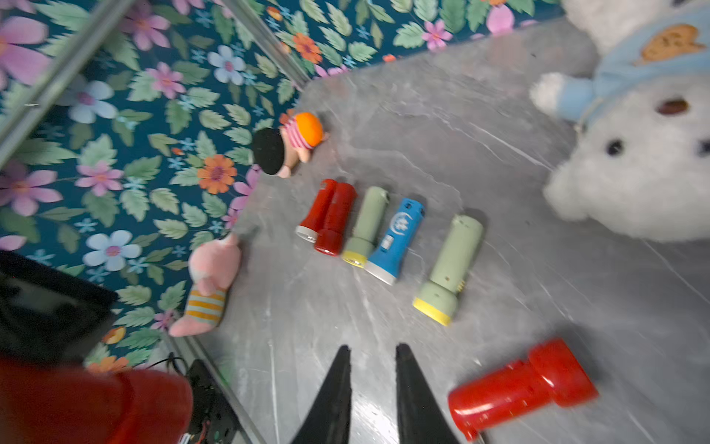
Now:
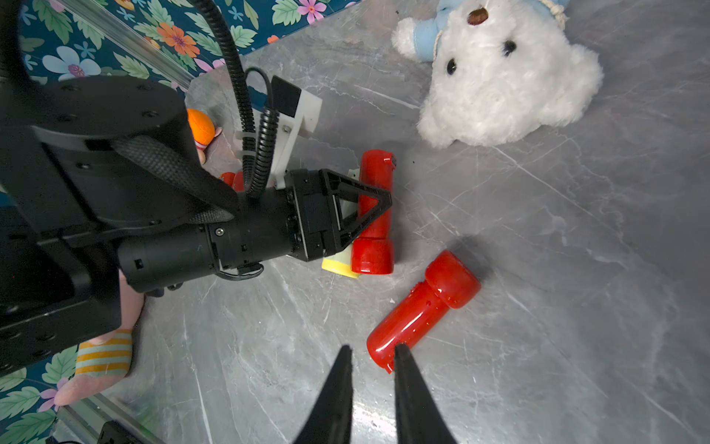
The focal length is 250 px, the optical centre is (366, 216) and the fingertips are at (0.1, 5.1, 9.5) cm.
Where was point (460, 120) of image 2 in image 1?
[612, 207]
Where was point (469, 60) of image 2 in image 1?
[645, 149]
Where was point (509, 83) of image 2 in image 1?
[694, 187]
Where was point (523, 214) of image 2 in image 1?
[669, 328]
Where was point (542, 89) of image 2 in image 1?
out of view
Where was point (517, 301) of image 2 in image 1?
[641, 427]
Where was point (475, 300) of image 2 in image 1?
[585, 405]
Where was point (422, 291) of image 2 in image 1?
[523, 372]
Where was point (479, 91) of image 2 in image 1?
[650, 185]
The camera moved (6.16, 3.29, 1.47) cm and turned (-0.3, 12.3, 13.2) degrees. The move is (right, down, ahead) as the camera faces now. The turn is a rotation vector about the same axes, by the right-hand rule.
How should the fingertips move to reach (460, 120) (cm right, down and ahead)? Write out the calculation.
Match in image 1: (612, 207)
Lens distortion: small
With the camera's turn undone = (612, 207) rotated by (0.3, -12.3, -13.2) degrees = (517, 165)
Parallax in x = 517 - 460 = 57 px
Pixels from centre = 517 - 366 = 151 px
Depth = (focal length × move right - pixels from centre × move ahead) / parallax = (250 × 6.16 - 151 × 1.47) / 57 = (1540 - 221.97) / 57 = 1318.03 / 57 = 23.1 cm
Right of the camera ≈ 8.8 cm
Down from the camera ≈ -8.3 cm
Offset = (right, down, depth) - fingertips = (8.8, -8.3, 23.1) - (0.1, 5.1, 9.5) = (8.7, -13.4, 13.6) cm
Between the fingers? no
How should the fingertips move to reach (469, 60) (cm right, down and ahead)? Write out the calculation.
Match in image 1: (645, 149)
Lens distortion: small
With the camera's turn undone = (645, 149) rotated by (0.3, -12.3, -13.2) degrees = (530, 113)
Parallax in x = 530 - 469 = 61 px
Pixels from centre = 530 - 366 = 164 px
Depth = (focal length × move right - pixels from centre × move ahead) / parallax = (250 × 6.16 - 164 × 1.47) / 61 = (1540 - 241.08) / 61 = 1298.92 / 61 = 21.3 cm
Right of the camera ≈ 8.8 cm
Down from the camera ≈ -12.4 cm
Offset = (right, down, depth) - fingertips = (8.8, -12.4, 21.3) - (0.1, 5.1, 9.5) = (8.7, -17.5, 11.8) cm
Between the fingers? no
